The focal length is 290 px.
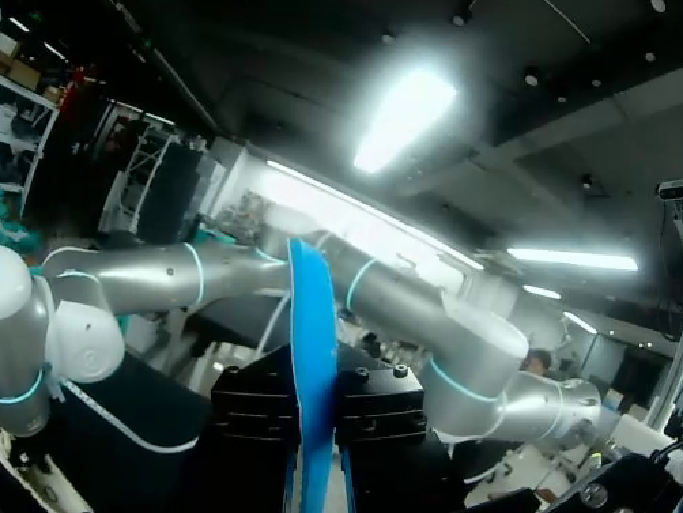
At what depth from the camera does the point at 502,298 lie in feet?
18.784

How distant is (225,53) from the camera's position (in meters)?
3.087

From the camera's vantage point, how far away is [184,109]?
4.564 metres

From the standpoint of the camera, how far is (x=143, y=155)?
3.691 metres

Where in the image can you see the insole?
[309,368]

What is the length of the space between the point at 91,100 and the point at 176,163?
12.405ft

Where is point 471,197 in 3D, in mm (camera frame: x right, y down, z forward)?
(2237, -964, 4499)

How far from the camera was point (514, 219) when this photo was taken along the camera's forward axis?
4.320 metres

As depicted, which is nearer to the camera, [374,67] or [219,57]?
[374,67]

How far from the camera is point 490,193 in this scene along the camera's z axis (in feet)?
13.232

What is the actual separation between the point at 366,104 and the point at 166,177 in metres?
2.625

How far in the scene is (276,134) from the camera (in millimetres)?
5306

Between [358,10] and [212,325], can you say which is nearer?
[212,325]

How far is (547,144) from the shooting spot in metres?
1.985

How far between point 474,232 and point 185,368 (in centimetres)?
577.1

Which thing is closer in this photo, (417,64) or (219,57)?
(417,64)

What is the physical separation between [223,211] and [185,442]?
546.1 centimetres

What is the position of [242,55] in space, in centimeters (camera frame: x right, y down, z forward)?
(-129.5, -274.1, 304.3)
